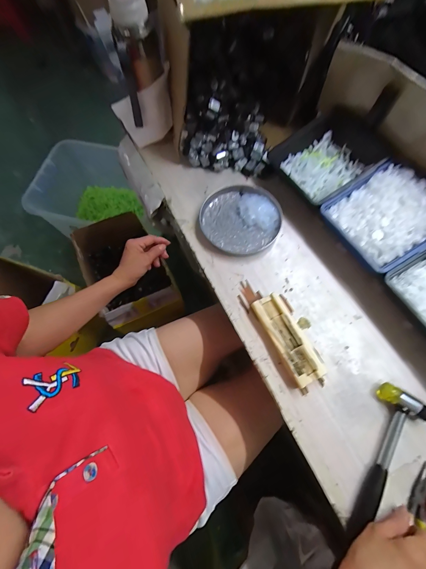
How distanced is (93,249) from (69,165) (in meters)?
0.542

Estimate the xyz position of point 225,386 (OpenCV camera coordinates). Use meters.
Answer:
(0.025, 0.205, 0.513)

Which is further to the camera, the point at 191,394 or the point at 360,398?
the point at 191,394

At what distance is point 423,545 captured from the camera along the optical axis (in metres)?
0.272

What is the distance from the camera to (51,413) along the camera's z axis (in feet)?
0.727

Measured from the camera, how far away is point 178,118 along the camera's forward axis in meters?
0.449

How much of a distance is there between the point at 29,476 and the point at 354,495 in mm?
366

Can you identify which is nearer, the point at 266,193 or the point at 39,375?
the point at 39,375

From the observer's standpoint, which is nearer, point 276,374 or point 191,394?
point 276,374

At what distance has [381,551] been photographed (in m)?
0.267

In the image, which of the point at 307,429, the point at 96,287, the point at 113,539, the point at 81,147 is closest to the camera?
the point at 113,539

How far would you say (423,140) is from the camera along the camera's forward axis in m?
0.438

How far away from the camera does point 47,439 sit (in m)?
0.207

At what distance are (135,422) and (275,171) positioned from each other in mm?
496

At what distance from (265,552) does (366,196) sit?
0.692m

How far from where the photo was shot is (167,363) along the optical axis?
1.560 ft

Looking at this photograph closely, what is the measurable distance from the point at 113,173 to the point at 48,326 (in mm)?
1094

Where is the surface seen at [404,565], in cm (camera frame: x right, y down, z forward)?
(19.2, 28.2, 25.6)

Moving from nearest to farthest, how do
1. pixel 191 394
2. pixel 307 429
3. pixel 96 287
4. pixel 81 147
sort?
pixel 307 429 → pixel 96 287 → pixel 191 394 → pixel 81 147

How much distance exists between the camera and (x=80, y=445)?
22.6 centimetres

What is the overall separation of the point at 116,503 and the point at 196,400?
30.6 cm

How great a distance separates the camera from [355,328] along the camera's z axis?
0.404 meters

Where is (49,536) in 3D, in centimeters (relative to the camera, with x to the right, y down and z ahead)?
(-10.3, 15.9, 16.2)
